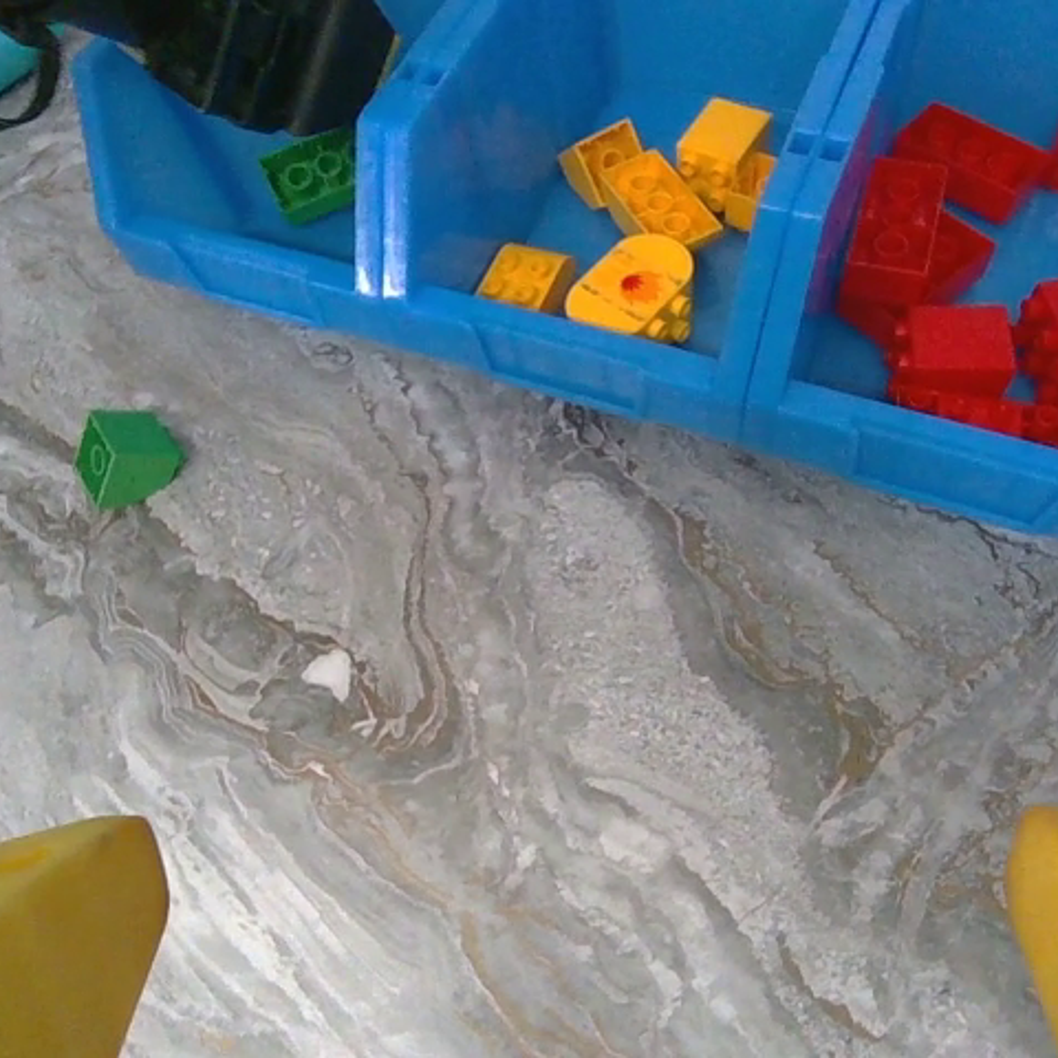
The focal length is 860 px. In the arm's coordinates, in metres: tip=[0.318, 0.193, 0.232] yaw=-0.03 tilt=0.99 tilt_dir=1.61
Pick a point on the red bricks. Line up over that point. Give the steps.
Red bricks: at (957, 342)
Going straight down, the gripper lands at: (657, 979)
Offset right in the picture ≈ 0.134 m
Offset up in the picture ≈ 0.217 m
Picture right, in the arm's axes = (cos(yaw), sin(yaw)) = (cos(-0.03), sin(-0.03)) = (1.000, -0.030)
Picture up, in the arm's axes = (-sin(yaw), cos(yaw)) = (0.030, 1.000)
Move = offset right × picture right + offset up × picture up = 0.134 × (1.000, -0.030) + 0.217 × (0.030, 1.000) = (0.141, 0.213) m
Target = tip + move = (0.318, 0.193) + (0.141, 0.213) = (0.459, 0.406) m
Length of the move = √(0.141² + 0.213²) = 0.255 m
Lined up before the move (within 0.02 m)? 0.255 ≥ 0.02, so no
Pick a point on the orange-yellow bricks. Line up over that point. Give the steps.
Orange-yellow bricks: at (640, 199)
Going straight down, the gripper lands at: (657, 979)
Offset right in the picture ≈ 0.014 m
Offset up in the picture ≈ 0.329 m
Picture right, in the arm's axes = (cos(yaw), sin(yaw)) = (cos(-0.03), sin(-0.03)) = (1.000, -0.030)
Picture up, in the arm's axes = (-sin(yaw), cos(yaw)) = (0.030, 1.000)
Move = offset right × picture right + offset up × picture up = 0.014 × (1.000, -0.030) + 0.329 × (0.030, 1.000) = (0.024, 0.329) m
Target = tip + move = (0.318, 0.193) + (0.024, 0.329) = (0.342, 0.522) m
Length of the move = √(0.024² + 0.329²) = 0.330 m
Lined up before the move (within 0.02 m)? 0.330 ≥ 0.02, so no
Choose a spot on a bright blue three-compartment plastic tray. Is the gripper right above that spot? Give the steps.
Bright blue three-compartment plastic tray: at (576, 362)
Going straight down, the gripper lands at: (657, 979)
Offset right in the picture ≈ -0.016 m
Offset up in the picture ≈ 0.212 m
Picture right, in the arm's axes = (cos(yaw), sin(yaw)) = (cos(-0.03), sin(-0.03)) = (1.000, -0.030)
Picture up, in the arm's axes = (-sin(yaw), cos(yaw)) = (0.030, 1.000)
Move = offset right × picture right + offset up × picture up = -0.016 × (1.000, -0.030) + 0.212 × (0.030, 1.000) = (-0.010, 0.212) m
Target = tip + move = (0.318, 0.193) + (-0.010, 0.212) = (0.308, 0.405) m
Length of the move = √((-0.010)² + 0.212²) = 0.212 m
Lined up (within 0.02 m)? 0.212 ≥ 0.02, so no
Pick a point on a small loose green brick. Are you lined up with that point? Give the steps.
Small loose green brick: at (131, 457)
Going straight down, the gripper lands at: (657, 979)
Offset right in the picture ≈ -0.209 m
Offset up in the picture ≈ 0.200 m
Picture right, in the arm's axes = (cos(yaw), sin(yaw)) = (cos(-0.03), sin(-0.03)) = (1.000, -0.030)
Picture up, in the arm's axes = (-sin(yaw), cos(yaw)) = (0.030, 1.000)
Move = offset right × picture right + offset up × picture up = -0.209 × (1.000, -0.030) + 0.200 × (0.030, 1.000) = (-0.203, 0.206) m
Target = tip + move = (0.318, 0.193) + (-0.203, 0.206) = (0.115, 0.399) m
Length of the move = √((-0.203)² + 0.206²) = 0.289 m
Lined up (within 0.02 m)? 0.289 ≥ 0.02, so no
